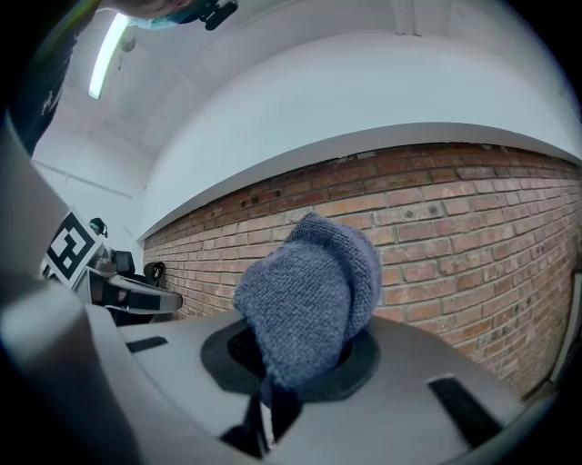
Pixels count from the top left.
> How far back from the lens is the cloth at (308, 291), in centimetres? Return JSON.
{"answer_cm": 6.4}
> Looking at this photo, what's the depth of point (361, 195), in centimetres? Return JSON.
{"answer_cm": 42.3}
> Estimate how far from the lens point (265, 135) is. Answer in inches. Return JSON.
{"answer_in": 18.5}
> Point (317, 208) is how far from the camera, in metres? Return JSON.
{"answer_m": 0.478}
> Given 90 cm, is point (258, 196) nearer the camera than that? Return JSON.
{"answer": true}
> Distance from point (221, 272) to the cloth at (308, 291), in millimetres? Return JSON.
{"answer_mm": 682}
